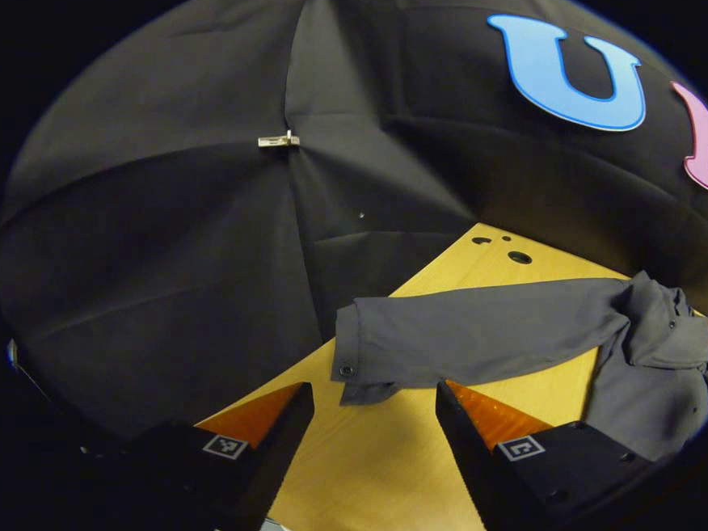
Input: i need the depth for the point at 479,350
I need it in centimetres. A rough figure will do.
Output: 26
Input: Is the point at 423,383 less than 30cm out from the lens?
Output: yep
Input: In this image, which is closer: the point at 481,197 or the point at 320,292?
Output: point at 481,197
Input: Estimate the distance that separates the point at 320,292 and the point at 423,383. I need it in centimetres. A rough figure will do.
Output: 49
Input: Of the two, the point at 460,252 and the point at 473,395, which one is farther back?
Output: point at 460,252
